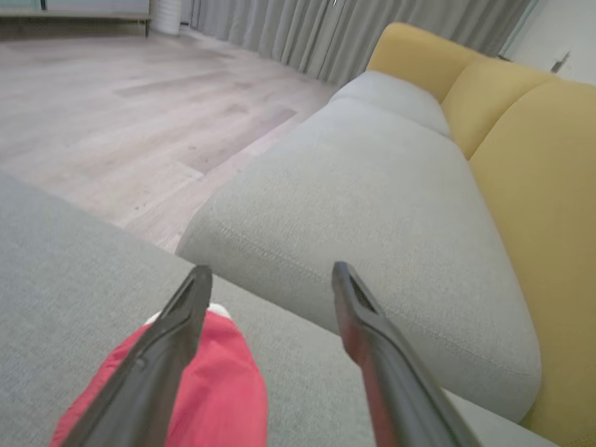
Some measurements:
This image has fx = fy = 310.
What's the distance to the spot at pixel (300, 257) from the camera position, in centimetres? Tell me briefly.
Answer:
The z-distance from the camera to the spot at pixel (300, 257) is 42.1 cm.
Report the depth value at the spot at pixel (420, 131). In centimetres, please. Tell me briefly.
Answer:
In camera coordinates, the spot at pixel (420, 131) has a depth of 113.7 cm.
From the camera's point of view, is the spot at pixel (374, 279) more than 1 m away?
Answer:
No
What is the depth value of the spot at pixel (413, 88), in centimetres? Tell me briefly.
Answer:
In this image, the depth of the spot at pixel (413, 88) is roughly 207.5 cm.
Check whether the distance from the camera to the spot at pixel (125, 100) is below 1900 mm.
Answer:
Yes
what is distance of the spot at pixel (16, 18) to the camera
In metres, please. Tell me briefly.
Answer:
The spot at pixel (16, 18) sits 1.766 m from the camera.
